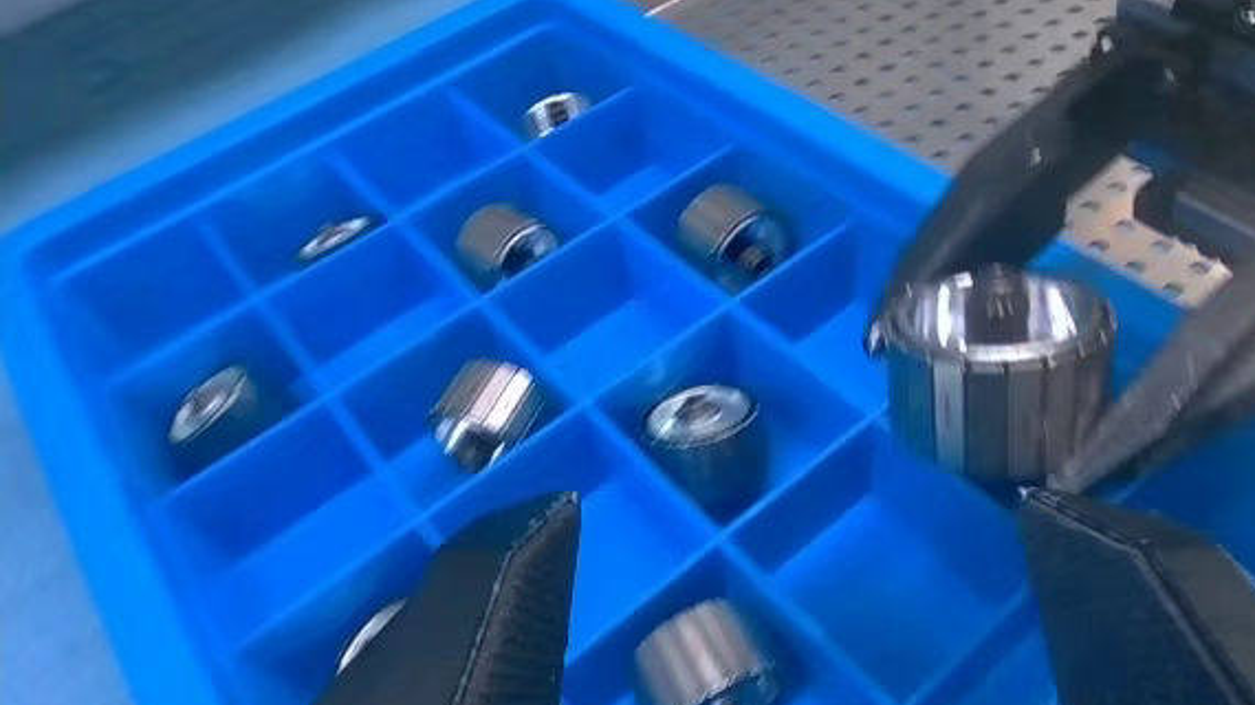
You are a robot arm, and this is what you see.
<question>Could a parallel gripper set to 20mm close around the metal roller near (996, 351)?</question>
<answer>No.</answer>
